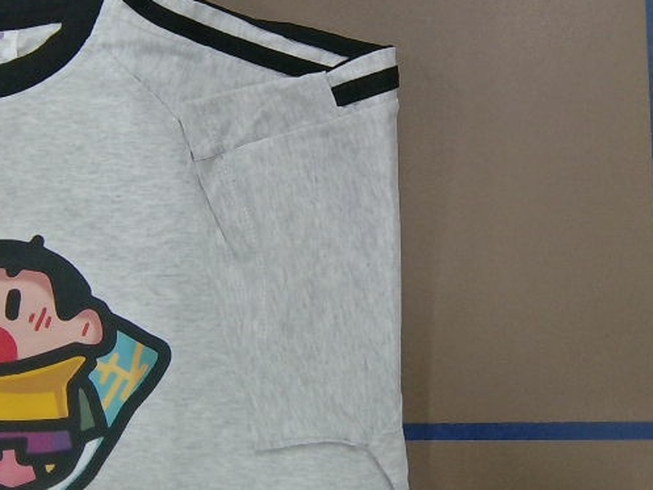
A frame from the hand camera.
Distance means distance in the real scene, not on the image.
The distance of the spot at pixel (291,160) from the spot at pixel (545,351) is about 18.1cm.
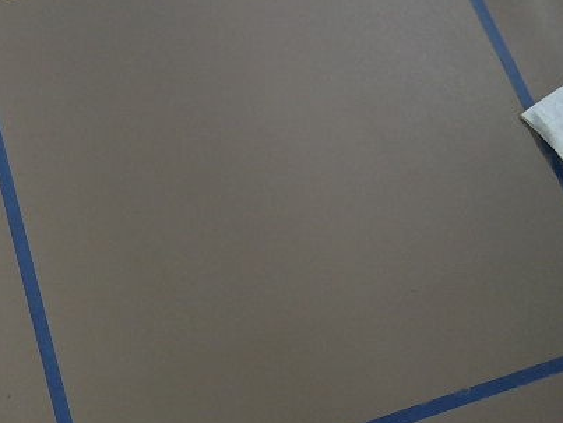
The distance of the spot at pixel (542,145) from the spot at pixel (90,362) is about 37.3cm.
